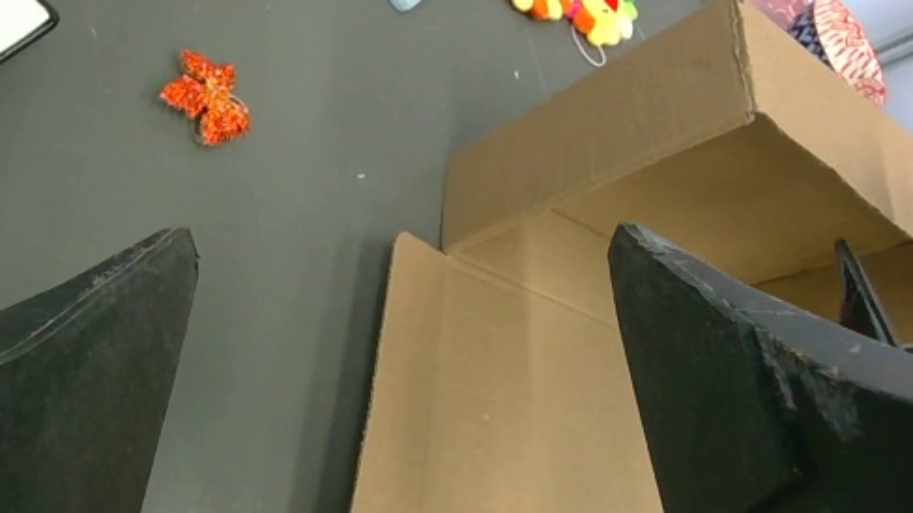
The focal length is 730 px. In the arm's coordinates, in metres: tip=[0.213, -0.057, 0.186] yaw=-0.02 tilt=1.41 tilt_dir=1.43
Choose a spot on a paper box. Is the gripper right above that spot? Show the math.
Paper box: pixel (507, 485)
Where the gripper would land: (129, 383)
Error right in the image: about 0.191 m
Error up in the image: about -0.027 m
Image right, in the arm's axes = (cos(yaw), sin(yaw)) = (cos(-0.02), sin(-0.02)) = (1.000, -0.020)
Image up, in the arm's axes = (-sin(yaw), cos(yaw)) = (0.020, 1.000)
Move = error right * image right + error up * image up = 0.191 * (1.000, -0.020) + (-0.027) * (0.020, 1.000) = (0.190, -0.031) m
Goal = tip + move = (0.213, -0.057) + (0.190, -0.031) = (0.403, -0.088) m
Length of the move = sqrt(0.190^2 + (-0.031)^2) = 0.193 m
Lined up (within 0.02 m)? 0.193 >= 0.02, so no
